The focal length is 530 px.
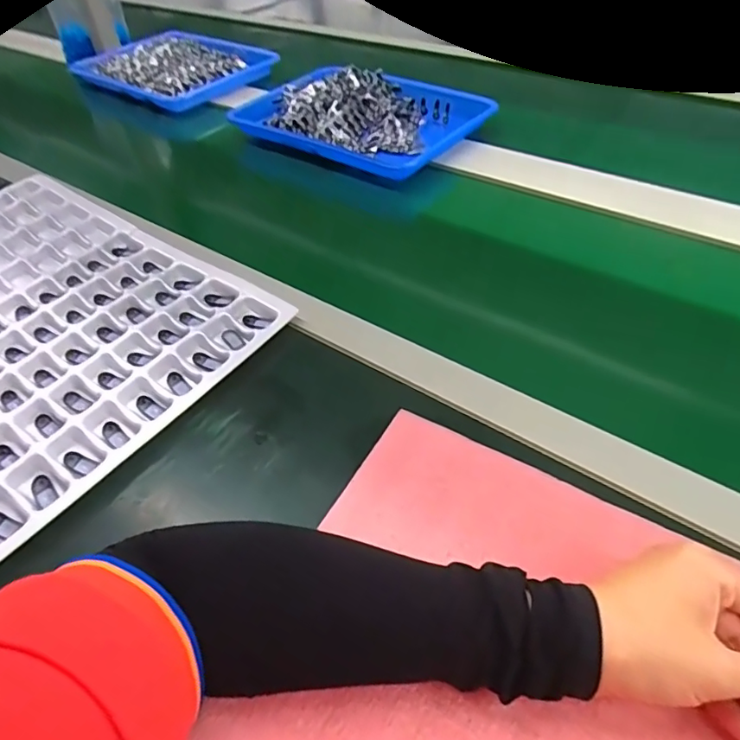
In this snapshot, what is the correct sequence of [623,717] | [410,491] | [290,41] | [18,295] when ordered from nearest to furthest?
[623,717] → [410,491] → [18,295] → [290,41]

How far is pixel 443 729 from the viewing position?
268 millimetres

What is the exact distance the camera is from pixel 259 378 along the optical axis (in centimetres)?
45.3

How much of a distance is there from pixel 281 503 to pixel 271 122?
61.8cm

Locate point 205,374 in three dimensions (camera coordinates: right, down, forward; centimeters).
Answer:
(-13.8, 0.4, 44.5)

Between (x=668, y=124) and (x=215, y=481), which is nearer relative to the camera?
(x=215, y=481)

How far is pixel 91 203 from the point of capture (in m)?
0.639

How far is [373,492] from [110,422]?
0.227 metres

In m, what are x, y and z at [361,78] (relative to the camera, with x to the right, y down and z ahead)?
(-0.012, -0.432, 0.789)

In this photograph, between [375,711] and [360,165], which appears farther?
[360,165]

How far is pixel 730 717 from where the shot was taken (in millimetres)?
253

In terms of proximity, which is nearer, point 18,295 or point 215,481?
point 215,481

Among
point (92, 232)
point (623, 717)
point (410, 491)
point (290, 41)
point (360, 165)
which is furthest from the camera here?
point (290, 41)

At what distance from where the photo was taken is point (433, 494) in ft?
1.180

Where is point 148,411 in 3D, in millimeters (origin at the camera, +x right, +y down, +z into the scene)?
(-182, 34, 437)

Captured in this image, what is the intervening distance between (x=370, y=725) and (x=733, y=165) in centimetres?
86.7

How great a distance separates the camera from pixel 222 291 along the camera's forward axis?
527mm

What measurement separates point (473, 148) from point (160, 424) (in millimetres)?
534

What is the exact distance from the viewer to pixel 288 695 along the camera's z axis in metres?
0.283

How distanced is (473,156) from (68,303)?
514mm

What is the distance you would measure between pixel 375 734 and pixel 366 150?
2.153 feet

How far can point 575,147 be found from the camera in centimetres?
80.9

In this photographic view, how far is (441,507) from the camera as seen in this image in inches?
13.95
